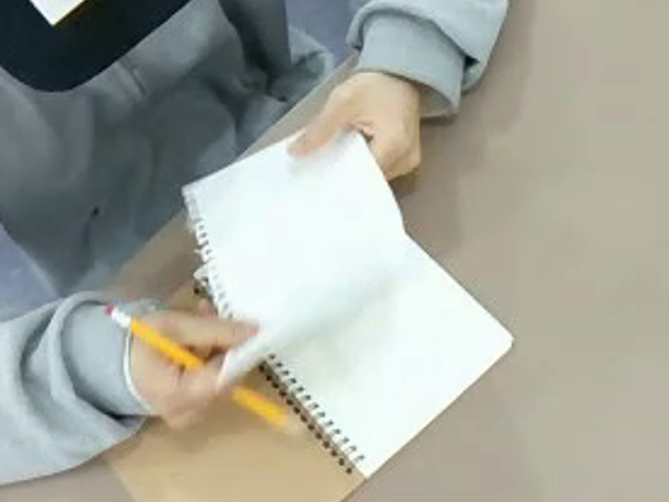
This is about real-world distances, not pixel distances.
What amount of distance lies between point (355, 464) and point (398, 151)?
0.727 ft

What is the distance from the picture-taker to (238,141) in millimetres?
890

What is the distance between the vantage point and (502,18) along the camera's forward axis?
0.67 metres

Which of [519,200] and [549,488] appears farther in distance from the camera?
[519,200]

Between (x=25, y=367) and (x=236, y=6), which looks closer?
(x=25, y=367)

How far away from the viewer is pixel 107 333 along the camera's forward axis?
587mm

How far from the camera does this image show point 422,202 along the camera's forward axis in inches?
26.06

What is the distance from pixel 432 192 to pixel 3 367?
343 mm

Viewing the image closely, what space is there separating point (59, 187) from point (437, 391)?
1.207 ft

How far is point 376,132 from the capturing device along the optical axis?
615mm

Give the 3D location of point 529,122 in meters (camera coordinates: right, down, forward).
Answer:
(0.152, -0.101, 0.669)

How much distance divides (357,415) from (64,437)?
21.0cm

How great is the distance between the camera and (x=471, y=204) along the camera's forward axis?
653 mm

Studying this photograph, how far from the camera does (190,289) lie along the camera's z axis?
0.67m

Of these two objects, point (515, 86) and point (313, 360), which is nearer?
point (313, 360)

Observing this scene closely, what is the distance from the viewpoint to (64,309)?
60.2cm

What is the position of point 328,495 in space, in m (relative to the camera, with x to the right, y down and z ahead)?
(-0.005, 0.169, 0.591)

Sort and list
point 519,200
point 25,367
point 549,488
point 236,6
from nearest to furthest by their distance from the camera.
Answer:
1. point 549,488
2. point 25,367
3. point 519,200
4. point 236,6

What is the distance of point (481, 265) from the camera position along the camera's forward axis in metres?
0.63

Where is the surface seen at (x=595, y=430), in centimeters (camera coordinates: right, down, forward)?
(17.8, 12.2, 57.2)

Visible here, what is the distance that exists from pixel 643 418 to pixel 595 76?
276 mm

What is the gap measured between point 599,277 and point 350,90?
225 millimetres

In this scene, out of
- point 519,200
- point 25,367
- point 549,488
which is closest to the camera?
point 549,488
